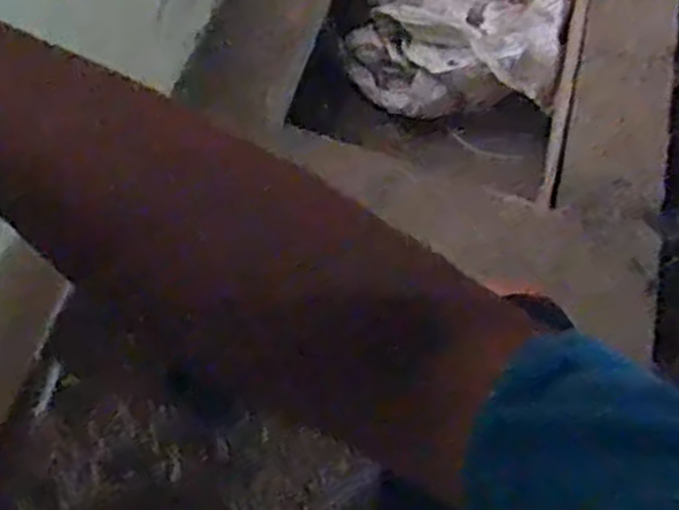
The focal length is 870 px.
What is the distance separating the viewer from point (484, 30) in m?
1.181

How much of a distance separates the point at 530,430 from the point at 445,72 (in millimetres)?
953

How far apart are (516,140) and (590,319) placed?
306 millimetres

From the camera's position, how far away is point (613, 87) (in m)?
1.044

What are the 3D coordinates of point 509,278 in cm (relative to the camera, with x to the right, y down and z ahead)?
(18.6, 2.2, 98.2)

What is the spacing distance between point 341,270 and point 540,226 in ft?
2.250

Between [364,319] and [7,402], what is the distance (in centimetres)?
60.2

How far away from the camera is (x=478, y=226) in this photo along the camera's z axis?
0.985 metres

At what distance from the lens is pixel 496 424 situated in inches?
11.09

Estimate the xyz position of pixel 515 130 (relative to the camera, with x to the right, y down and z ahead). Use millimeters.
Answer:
(234, -169, 1167)

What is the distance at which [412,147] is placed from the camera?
4.098 ft

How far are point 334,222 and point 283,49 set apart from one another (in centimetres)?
86.1

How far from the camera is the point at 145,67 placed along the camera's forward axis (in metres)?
0.846

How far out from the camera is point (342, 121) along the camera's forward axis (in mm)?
1267

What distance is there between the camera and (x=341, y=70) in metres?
1.238

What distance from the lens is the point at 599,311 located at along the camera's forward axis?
95.5cm

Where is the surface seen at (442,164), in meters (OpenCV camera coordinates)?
(0.144, -0.131, 1.239)
